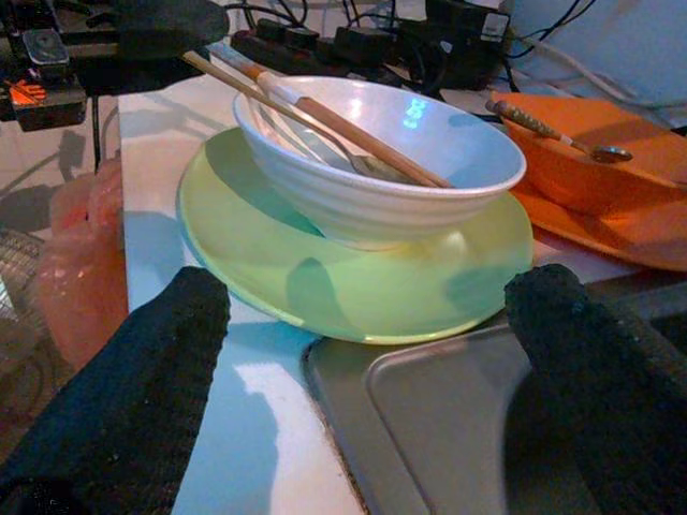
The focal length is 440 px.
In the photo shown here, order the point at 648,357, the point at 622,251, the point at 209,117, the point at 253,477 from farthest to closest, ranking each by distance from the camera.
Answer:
the point at 209,117
the point at 622,251
the point at 253,477
the point at 648,357

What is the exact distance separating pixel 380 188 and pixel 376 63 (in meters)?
0.378

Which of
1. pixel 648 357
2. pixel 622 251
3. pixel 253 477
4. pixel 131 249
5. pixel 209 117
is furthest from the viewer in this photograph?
pixel 209 117

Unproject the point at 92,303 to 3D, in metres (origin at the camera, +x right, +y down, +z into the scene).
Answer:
(-0.241, 0.052, 0.425)

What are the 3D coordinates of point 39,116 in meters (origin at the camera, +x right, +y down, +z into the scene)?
(-0.114, -0.051, 0.165)

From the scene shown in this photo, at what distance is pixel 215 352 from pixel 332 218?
12.6 cm

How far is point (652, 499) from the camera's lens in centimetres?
6.2

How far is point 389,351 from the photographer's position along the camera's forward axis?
0.189m

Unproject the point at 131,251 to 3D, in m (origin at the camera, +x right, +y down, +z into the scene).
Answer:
(-0.105, 0.001, 0.219)

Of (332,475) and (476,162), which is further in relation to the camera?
(476,162)

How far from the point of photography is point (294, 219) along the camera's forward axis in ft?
0.811

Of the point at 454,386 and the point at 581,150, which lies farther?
the point at 581,150

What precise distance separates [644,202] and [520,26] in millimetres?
407

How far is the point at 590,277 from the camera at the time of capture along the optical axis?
273 millimetres

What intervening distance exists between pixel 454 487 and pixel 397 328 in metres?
0.064

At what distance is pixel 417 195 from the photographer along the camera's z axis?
6.80 inches

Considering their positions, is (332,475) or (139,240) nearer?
(332,475)

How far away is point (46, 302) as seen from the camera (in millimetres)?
435

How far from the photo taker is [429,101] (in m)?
0.281

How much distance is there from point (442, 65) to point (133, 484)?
543mm

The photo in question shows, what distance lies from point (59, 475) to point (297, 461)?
10.8 centimetres

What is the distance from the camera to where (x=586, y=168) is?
0.291 m

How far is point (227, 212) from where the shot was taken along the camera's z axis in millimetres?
242
